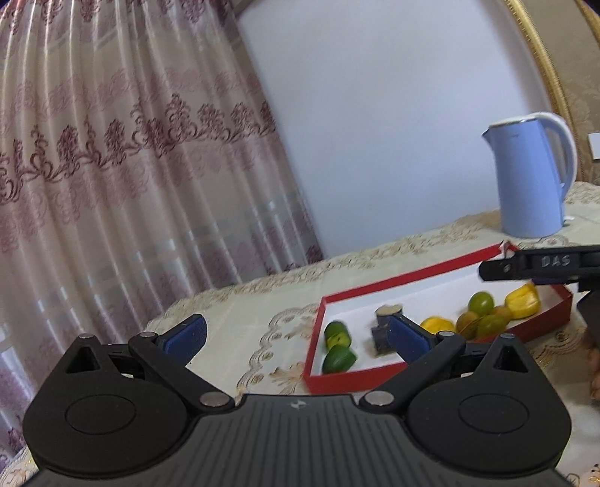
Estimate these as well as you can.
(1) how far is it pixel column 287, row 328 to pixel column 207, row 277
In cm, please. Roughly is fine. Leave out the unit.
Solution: 72
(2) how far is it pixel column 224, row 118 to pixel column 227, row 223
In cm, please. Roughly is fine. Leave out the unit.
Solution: 54
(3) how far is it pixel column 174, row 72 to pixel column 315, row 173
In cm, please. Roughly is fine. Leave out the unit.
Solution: 84
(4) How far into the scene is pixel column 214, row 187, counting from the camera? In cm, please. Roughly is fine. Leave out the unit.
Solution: 106
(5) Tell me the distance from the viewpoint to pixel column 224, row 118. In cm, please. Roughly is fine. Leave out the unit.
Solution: 121
